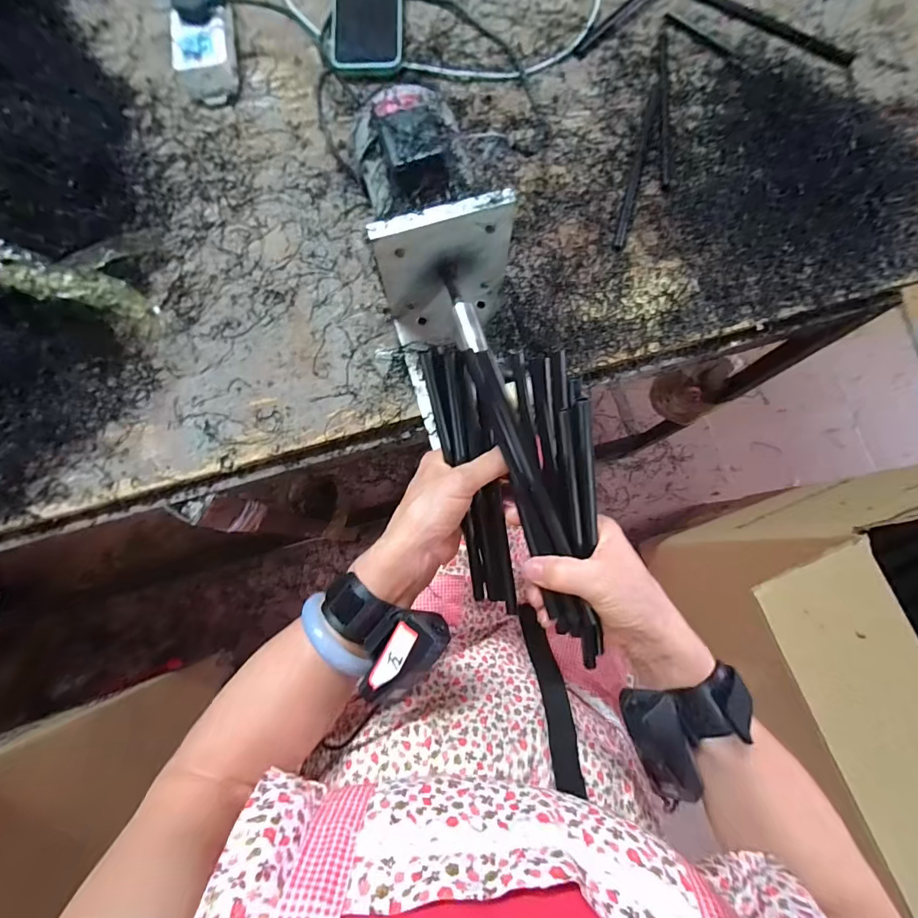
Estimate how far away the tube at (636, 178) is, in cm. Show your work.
Endpoints: (658, 84), (616, 251)
Actual size ~ 18.5 cm
Size in pixels = sqrt((658 - 616)**2 + (251 - 84)**2) = 172 px
Focal length ~ 430 px
Depth = focal length * actual size / size in pixels = 430 * 18.5 / 172 = 46.2 cm
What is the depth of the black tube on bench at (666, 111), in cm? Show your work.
Endpoints: (663, 32), (666, 190)
Actual size ~ 17.7 cm
Size in pixels = sqrt((666 - 663)**2 + (190 - 32)**2) = 158 px
Depth = focal length * actual size / size in pixels = 430 * 17.7 / 158 = 48.2 cm
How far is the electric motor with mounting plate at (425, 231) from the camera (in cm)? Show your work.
Endpoints: (407, 83), (444, 343)
Actual size ~ 23.1 cm
Size in pixels = sqrt((444 - 407)**2 + (343 - 83)**2) = 263 px
Depth = focal length * actual size / size in pixels = 430 * 23.1 / 263 = 37.8 cm
